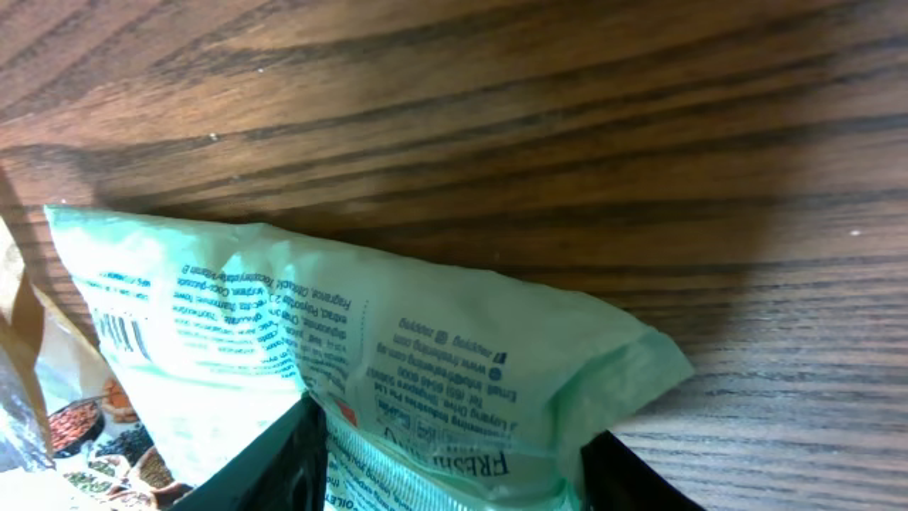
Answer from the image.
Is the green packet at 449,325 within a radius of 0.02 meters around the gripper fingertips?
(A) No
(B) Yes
A
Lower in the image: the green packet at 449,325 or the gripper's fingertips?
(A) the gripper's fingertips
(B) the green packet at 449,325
A
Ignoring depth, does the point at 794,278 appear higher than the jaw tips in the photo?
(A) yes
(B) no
A
